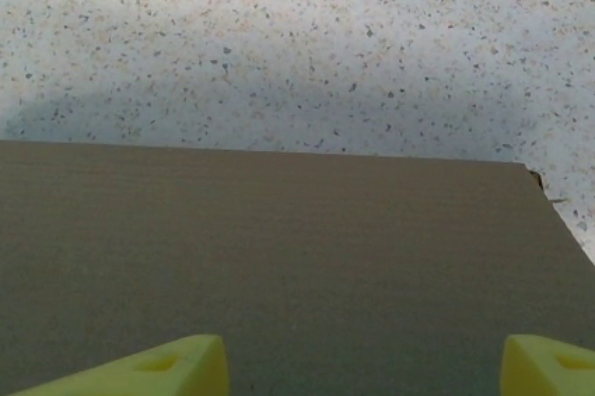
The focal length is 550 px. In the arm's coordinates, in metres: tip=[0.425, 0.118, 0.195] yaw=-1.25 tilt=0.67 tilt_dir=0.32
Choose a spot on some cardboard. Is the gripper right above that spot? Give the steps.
Cardboard: at (363, 284)
Spot straight below the gripper: (362, 346)
Error right in the image ≈ 0.001 m
Error up in the image ≈ 0.011 m
Image right, in the arm's axes = (cos(yaw), sin(yaw)) = (cos(-1.25), sin(-1.25)) = (0.315, -0.949)
Image up, in the arm's axes = (-sin(yaw), cos(yaw)) = (0.949, 0.315)
Move = error right * image right + error up * image up = 0.001 * (0.315, -0.949) + 0.011 * (0.949, 0.315) = (0.011, 0.003) m
New position = tip + move = (0.425, 0.118) + (0.011, 0.003) = (0.436, 0.121) m
Length of the move = sqrt(0.011^2 + 0.003^2) = 0.011 m
Lined up (within 0.02 m)? 0.011 < 0.02, so yes
